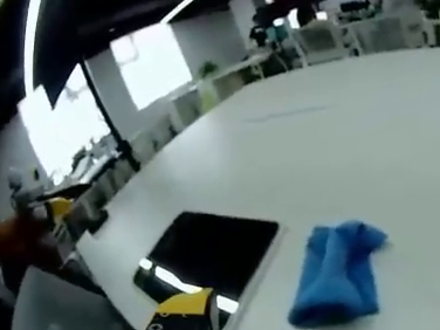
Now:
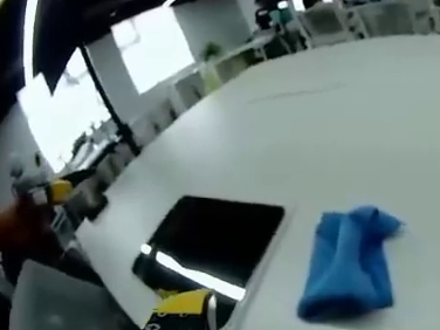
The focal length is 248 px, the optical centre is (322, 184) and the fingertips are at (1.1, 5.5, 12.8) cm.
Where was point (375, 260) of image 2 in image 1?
[360, 270]
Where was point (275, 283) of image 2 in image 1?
[268, 294]
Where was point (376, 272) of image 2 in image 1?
[362, 281]
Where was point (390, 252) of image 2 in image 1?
[376, 263]
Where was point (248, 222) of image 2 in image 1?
[244, 237]
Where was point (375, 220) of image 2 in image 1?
[361, 234]
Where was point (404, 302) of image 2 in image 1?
[390, 309]
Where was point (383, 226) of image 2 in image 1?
[369, 239]
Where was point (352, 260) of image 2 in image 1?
[339, 271]
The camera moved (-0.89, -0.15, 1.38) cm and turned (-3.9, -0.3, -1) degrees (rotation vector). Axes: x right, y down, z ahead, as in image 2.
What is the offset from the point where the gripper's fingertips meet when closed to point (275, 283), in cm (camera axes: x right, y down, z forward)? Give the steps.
Match in image 1: (268, 294)
Lens distortion: too large to triangulate
Estimated depth ≈ 21.3 cm
Right of the camera ≈ -4.3 cm
Down from the camera ≈ 9.2 cm
From the fingertips = (right, down, depth) - fingertips = (-4.3, 9.2, 21.3) - (1.1, 5.5, 12.8) = (-5.4, 3.7, 8.5) cm
Between the fingers? no
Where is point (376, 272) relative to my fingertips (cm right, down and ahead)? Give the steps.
Match in image 1: (362, 281)
Lens distortion: small
Without the rotation = (362, 281) rotated by (3.9, 0.3, 1) degrees = (361, 263)
Disparity in x = 361 - 376 = -15 px
Pixels from centre = 361 - 322 = 39 px
Depth = (focal length · move right - pixels from centre · move ahead) / disparity = (248 · (-0.89) - 39 · 1.38) / (-15) = (-220.72 - 53.82) / (-15) = -274.54 / (-15) = 18.3 cm
Right of the camera ≈ 4.2 cm
Down from the camera ≈ 6.9 cm
From the fingertips = (right, down, depth) - fingertips = (4.2, 6.9, 18.3) - (1.1, 5.5, 12.8) = (3.1, 1.4, 5.5) cm
Between the fingers? no
